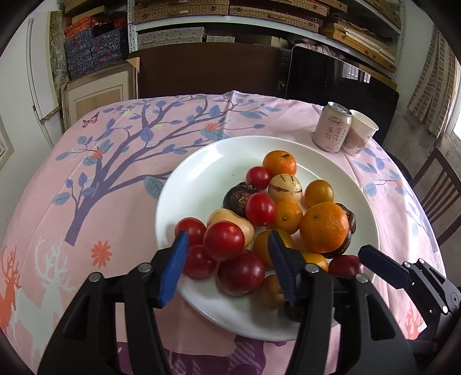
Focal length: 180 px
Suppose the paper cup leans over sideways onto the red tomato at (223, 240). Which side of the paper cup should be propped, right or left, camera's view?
left

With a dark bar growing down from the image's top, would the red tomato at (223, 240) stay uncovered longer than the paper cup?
yes

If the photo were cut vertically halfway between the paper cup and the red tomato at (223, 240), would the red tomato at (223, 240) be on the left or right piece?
left

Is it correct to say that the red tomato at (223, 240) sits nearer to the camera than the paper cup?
yes

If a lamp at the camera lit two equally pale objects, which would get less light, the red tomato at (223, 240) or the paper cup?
the paper cup

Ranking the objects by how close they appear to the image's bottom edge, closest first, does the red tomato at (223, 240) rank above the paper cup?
yes

